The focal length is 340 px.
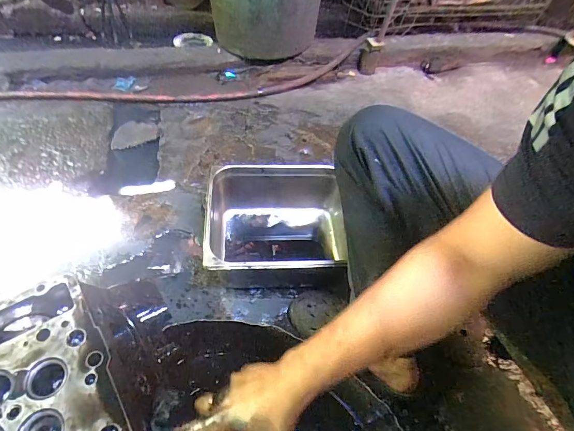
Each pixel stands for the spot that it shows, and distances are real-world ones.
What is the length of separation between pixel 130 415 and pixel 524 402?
0.721m

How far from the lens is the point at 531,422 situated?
2.162 feet

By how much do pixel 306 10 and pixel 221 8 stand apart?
302 millimetres

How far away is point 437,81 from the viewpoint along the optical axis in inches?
55.27

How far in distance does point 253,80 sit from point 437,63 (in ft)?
2.553

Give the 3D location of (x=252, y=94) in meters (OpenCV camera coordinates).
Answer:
(-0.127, -0.437, 1.229)

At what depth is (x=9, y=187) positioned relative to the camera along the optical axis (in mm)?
874

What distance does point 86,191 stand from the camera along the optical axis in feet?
2.942

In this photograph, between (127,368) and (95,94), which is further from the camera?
(95,94)

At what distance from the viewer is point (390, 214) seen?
19.26 inches

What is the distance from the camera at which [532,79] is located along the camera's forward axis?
4.667 feet

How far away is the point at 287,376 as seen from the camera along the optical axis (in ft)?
1.169

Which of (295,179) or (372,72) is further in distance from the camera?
(372,72)

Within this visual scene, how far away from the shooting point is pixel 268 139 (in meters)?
1.084

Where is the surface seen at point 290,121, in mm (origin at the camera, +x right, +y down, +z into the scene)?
(9, -318, 1155)

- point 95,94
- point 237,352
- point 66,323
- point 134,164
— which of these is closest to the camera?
point 66,323

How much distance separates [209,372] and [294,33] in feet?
3.778

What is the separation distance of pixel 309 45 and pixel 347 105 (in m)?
0.300

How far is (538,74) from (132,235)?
1.671m

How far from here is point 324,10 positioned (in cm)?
148.9

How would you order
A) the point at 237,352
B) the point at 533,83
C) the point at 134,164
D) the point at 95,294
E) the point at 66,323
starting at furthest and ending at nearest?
the point at 533,83 → the point at 134,164 → the point at 237,352 → the point at 95,294 → the point at 66,323

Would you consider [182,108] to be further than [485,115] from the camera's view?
No

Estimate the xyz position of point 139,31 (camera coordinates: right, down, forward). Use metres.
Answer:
(-0.670, -0.835, 1.523)
